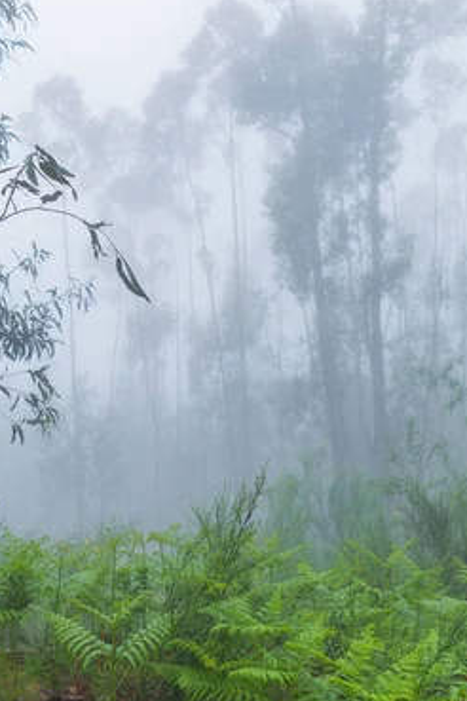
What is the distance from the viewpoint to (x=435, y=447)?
770 centimetres

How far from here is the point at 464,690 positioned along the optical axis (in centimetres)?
160

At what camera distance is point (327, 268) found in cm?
1679

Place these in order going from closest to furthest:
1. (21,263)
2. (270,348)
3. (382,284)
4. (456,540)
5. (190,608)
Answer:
(190,608)
(456,540)
(21,263)
(382,284)
(270,348)

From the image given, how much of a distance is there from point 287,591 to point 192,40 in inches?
764

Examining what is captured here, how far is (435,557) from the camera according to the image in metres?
4.30

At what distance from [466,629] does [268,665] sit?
0.57m

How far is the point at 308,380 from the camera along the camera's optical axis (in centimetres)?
1713

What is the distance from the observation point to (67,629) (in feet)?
5.72

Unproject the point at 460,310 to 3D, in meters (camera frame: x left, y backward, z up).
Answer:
(-5.05, -19.61, 0.92)

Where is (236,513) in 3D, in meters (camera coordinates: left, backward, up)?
(0.00, -2.16, -0.40)

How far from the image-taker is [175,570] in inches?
81.9

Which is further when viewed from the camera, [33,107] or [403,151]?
[33,107]

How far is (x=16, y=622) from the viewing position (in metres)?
2.22

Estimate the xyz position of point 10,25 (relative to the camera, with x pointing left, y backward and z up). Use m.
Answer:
(1.84, -6.85, 2.68)

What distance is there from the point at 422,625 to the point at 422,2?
17.3 m

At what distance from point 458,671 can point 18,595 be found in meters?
1.04

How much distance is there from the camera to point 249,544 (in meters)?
2.19

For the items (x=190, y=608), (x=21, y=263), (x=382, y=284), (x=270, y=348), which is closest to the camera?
(x=190, y=608)

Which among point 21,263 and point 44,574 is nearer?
point 44,574

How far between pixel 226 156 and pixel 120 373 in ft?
20.6

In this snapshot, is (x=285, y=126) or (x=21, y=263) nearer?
(x=21, y=263)

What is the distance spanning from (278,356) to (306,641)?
17.7m
